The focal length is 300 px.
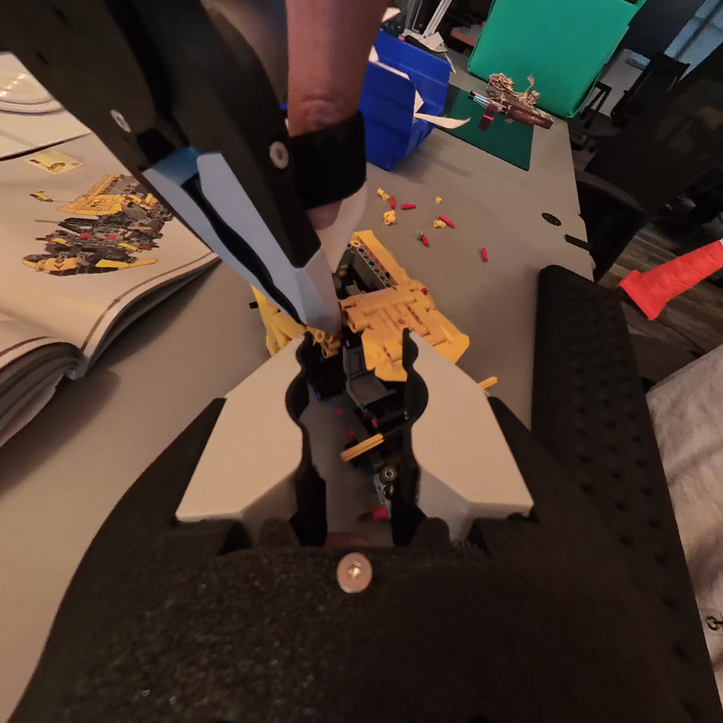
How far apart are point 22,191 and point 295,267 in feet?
0.917

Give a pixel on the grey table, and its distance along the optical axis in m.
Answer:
(156, 391), 0.181 m

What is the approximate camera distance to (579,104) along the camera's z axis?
99.9cm

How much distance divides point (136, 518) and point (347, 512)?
129mm

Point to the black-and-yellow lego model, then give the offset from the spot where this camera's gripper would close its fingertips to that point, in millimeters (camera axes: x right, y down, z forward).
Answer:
(375,352), offset (7, 10, 3)

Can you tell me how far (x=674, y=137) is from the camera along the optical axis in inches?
33.90

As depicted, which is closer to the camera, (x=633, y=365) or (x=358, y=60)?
(x=358, y=60)

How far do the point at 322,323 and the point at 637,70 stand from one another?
664.7cm

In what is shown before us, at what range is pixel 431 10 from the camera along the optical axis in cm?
204.9

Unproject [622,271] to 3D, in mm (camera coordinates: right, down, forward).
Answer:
(1833, -634, 2132)

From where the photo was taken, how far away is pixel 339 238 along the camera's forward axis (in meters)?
0.132

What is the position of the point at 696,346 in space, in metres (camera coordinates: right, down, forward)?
(2.026, -0.092, 1.835)

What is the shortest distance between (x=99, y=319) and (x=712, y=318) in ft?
10.714

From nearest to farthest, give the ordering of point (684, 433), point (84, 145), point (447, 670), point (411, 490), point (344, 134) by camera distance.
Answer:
point (447, 670) < point (411, 490) < point (344, 134) < point (684, 433) < point (84, 145)

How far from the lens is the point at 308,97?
89mm

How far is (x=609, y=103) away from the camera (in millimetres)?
4305

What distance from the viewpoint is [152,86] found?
0.231ft

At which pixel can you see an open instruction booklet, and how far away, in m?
(78, 242), 0.207 m

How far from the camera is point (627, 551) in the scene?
17.9cm

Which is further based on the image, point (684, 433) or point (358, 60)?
point (684, 433)
